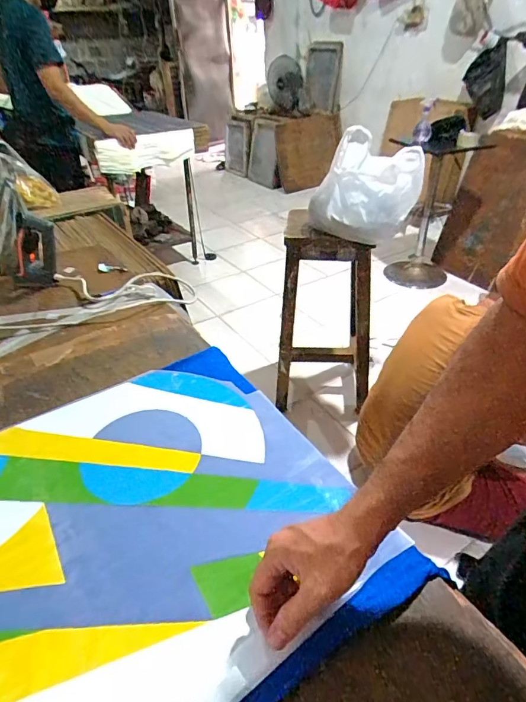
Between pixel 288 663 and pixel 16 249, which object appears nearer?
pixel 288 663

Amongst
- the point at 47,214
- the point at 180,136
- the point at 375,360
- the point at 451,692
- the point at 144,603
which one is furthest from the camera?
the point at 180,136

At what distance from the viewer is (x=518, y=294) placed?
34.2 centimetres

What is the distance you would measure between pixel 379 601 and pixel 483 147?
98.91 inches

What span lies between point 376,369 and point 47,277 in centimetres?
148.1

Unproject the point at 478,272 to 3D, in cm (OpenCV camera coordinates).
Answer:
(122.9, -44.7, 247.3)

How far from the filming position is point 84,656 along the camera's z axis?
15.96 inches

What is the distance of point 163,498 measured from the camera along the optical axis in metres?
0.539

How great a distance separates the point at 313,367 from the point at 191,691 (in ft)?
5.785

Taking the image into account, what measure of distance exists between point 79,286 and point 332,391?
1215mm

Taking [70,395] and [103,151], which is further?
[103,151]

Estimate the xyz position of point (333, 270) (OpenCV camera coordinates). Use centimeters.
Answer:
(44.2, -50.5, 271.5)

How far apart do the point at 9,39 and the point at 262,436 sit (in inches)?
95.04

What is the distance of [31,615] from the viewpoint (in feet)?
1.432

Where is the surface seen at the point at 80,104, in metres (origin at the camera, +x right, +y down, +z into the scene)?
(-0.879, -1.187, 2.090)

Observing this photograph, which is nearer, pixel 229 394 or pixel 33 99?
pixel 229 394

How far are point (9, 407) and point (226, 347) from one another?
1507 millimetres

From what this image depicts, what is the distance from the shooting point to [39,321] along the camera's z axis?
2.877 ft

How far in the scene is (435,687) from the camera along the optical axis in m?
0.379

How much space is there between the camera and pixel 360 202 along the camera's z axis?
1.210 metres

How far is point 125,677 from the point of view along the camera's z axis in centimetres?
39.2

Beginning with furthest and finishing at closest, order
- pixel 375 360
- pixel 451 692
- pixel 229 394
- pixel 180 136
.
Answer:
pixel 180 136
pixel 375 360
pixel 229 394
pixel 451 692

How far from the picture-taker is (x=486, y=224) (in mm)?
2435
